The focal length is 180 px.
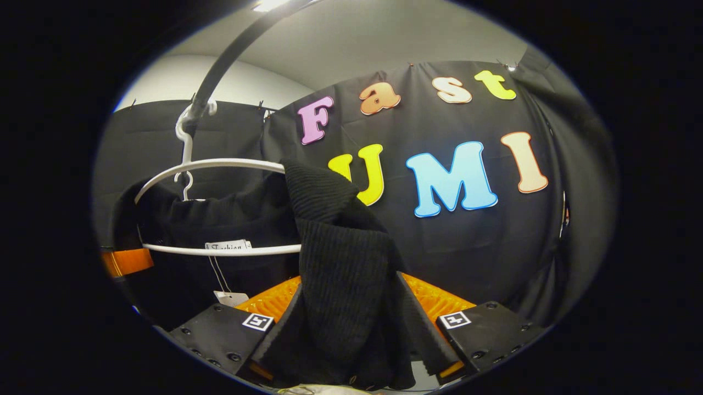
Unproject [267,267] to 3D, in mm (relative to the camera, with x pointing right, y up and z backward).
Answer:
(-82, -71, -140)

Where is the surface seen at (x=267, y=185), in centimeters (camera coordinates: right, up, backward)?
(-7.8, 1.6, -14.4)

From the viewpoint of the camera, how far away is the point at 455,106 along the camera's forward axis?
58.4cm

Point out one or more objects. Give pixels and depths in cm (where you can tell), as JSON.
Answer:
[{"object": "paper tag", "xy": [230, 297], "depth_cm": 12.8}, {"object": "black rail", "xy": [225, 60]}, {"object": "black knit garment", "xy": [340, 274], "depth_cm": 10.4}, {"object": "white hanger", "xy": [219, 162]}]

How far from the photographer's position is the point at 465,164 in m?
0.56

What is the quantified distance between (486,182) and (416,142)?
346 mm

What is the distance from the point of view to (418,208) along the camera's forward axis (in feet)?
2.12

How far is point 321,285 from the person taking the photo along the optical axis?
0.332ft

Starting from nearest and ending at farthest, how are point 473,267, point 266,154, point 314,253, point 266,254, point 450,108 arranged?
point 314,253 → point 266,254 → point 473,267 → point 450,108 → point 266,154

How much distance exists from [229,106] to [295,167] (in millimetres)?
1385

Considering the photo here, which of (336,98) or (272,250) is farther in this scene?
(336,98)

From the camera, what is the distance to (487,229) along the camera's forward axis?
49.4 centimetres

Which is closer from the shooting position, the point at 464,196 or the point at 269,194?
the point at 269,194

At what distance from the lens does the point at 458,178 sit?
572 mm

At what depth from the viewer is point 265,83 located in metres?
2.08

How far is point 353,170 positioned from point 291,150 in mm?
482

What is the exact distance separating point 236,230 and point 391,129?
0.78 metres

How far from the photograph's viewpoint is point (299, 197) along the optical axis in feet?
0.38
